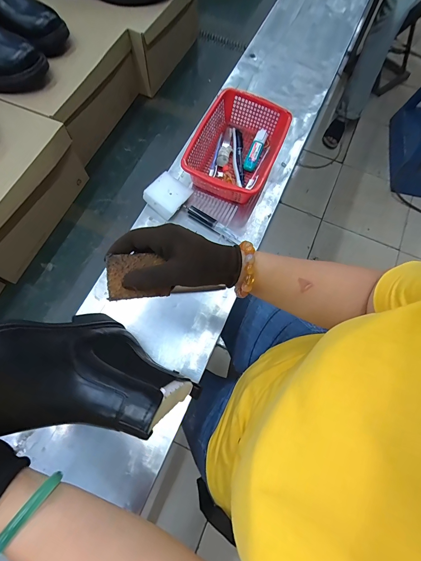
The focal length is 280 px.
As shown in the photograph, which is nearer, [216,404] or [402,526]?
[402,526]

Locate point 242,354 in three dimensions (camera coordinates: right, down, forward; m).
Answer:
(0.059, 0.136, 0.525)

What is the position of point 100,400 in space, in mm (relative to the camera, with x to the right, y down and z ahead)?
(-113, 123, 291)

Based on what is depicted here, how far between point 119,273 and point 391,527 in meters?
0.276

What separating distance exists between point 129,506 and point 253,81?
0.842 m

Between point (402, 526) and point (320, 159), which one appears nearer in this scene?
point (402, 526)

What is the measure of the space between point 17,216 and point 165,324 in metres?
0.286

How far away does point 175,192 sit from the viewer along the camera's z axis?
518 millimetres

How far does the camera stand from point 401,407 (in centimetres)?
19.0

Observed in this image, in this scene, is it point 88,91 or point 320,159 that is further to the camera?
point 320,159

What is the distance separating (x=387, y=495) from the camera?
163 mm

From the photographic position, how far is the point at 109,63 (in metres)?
0.543

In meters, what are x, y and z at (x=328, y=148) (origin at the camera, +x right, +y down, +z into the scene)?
(0.670, -0.749, 1.611)

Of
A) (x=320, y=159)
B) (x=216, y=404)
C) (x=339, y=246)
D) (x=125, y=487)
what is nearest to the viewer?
(x=125, y=487)

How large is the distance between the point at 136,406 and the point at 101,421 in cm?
3.7

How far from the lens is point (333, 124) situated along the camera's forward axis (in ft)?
5.223

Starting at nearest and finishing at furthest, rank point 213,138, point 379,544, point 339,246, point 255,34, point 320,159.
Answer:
point 379,544 → point 213,138 → point 255,34 → point 339,246 → point 320,159

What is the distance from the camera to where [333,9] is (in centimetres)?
79.6

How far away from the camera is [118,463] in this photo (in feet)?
1.329

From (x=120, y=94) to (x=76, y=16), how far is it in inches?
5.34

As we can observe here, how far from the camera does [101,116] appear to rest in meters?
0.572

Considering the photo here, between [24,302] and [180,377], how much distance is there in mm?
318

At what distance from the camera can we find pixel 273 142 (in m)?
0.594
